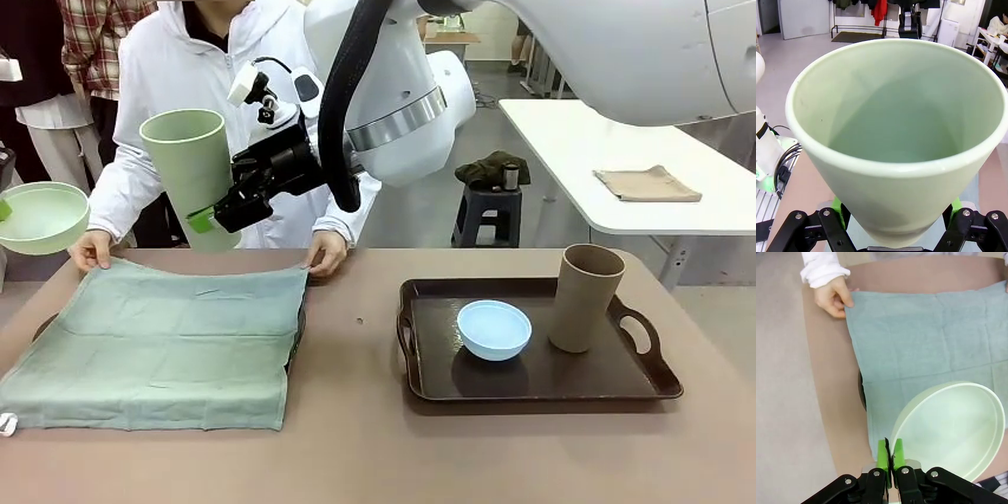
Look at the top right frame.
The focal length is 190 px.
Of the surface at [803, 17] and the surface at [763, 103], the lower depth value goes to the surface at [763, 103].
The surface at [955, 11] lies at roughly 3.07 m from the camera.
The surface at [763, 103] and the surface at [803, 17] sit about 2.34 m from each other.
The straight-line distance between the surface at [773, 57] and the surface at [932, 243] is 3.53 m.
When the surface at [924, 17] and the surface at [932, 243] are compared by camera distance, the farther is the surface at [924, 17].
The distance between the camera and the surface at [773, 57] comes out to 2.83 m.
